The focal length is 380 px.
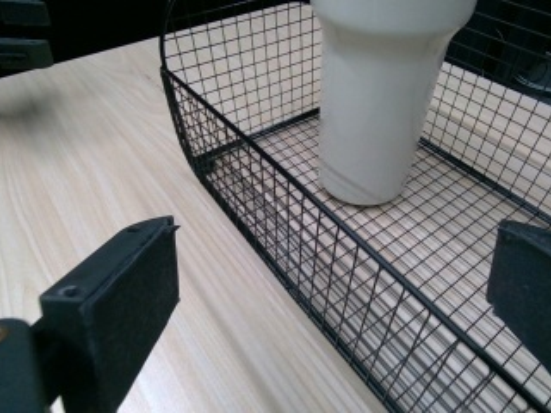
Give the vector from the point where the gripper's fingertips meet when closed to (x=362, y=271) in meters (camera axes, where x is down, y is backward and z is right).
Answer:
(0.040, -0.156, 0.048)

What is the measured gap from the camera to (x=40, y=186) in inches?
13.64

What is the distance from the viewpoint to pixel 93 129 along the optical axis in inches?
16.09

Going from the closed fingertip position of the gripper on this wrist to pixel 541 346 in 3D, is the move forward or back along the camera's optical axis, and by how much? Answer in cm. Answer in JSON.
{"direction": "back", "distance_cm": 3.7}

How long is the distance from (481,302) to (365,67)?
6.74 inches

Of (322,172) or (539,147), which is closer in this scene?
(322,172)

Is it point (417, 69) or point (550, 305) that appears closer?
point (550, 305)

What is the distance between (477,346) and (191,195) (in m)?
0.26

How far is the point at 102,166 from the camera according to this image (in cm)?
36.5

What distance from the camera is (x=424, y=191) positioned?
0.32 meters

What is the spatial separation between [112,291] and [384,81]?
20.2 cm

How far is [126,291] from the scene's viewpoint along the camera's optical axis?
0.07 meters

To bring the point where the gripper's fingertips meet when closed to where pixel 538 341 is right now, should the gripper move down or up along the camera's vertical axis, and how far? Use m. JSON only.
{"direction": "down", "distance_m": 0.022}

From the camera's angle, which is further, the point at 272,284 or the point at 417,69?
the point at 272,284

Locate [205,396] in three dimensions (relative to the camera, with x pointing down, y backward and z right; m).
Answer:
(0.108, -0.214, -0.039)

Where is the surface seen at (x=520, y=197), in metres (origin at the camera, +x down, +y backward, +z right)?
(-0.008, -0.313, 0.214)

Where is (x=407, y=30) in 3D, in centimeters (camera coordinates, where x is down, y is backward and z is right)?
(-9.3, -19.2, 6.9)

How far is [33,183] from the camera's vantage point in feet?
1.15

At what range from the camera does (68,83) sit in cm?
48.4

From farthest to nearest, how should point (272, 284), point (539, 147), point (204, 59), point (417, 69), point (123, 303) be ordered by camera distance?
point (204, 59) > point (539, 147) > point (272, 284) > point (417, 69) > point (123, 303)

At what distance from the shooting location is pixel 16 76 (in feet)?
1.64

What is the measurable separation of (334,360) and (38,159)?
33.7cm

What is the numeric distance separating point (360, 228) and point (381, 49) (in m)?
0.14

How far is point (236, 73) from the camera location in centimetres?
49.3

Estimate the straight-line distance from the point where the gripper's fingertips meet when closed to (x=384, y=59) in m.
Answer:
0.14

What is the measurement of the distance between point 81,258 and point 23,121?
0.23m

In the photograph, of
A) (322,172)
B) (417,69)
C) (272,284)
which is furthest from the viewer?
(322,172)
